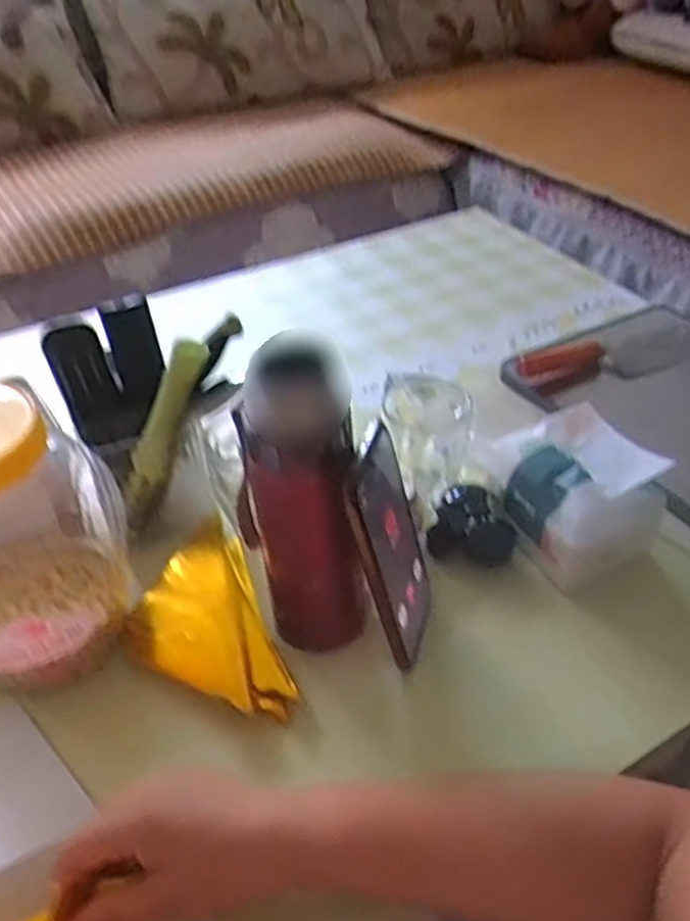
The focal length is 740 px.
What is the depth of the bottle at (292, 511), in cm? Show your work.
Edges: (282, 334), (309, 653)
Real size parallel to the image plane ≈ 20.1 cm
Size in pixels = √((309 - 282)² + (653 - 334)²) = 320 px
Depth = focal length × real size / size in pixels = 740 × 20.1 / 320 = 46.5 cm
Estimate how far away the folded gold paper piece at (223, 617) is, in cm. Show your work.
Edges: (206, 520), (285, 721)
Real size parallel to the image plane ≈ 15.6 cm
Size in pixels = √((285 - 206)² + (721 - 520)²) = 216 px
Depth = focal length × real size / size in pixels = 740 × 15.6 / 216 = 53.4 cm
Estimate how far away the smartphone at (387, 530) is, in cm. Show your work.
Edges: (362, 447), (418, 654)
Real size parallel to the image plane ≈ 14.0 cm
Size in pixels = √((418 - 362)² + (654 - 447)²) = 214 px
Depth = focal length × real size / size in pixels = 740 × 14.0 / 214 = 48.4 cm
